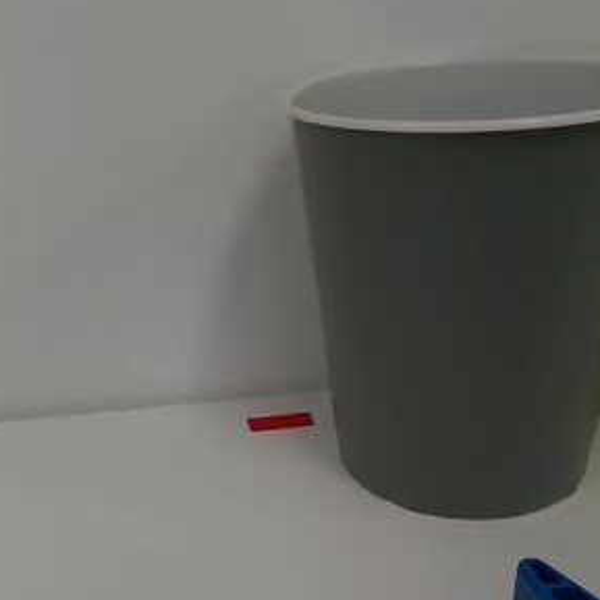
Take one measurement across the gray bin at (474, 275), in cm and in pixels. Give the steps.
True size ≈ 28.4 cm
Opposite edges: (489, 62), (509, 514)
Size in pixels = √((509 − 489)² + (514 − 62)²) = 452 px
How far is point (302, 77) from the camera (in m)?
0.522
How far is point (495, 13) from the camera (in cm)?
51.6
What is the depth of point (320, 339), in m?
0.607
